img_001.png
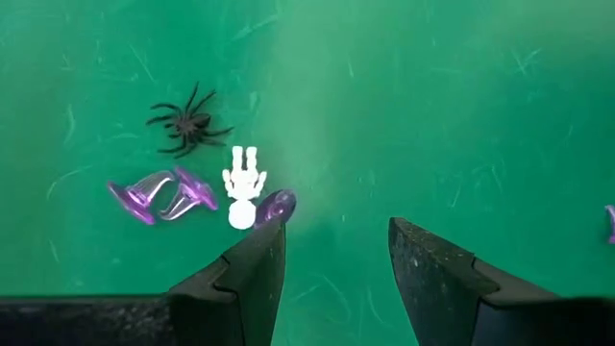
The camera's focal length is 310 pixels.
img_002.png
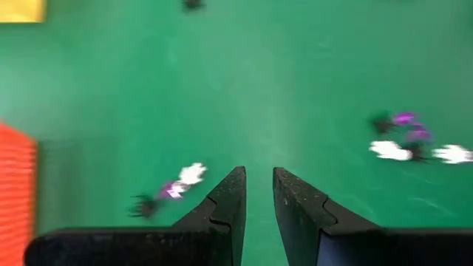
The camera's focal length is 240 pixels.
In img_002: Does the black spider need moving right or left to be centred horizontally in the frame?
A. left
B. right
B. right
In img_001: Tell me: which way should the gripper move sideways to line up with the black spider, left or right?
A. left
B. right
A. left
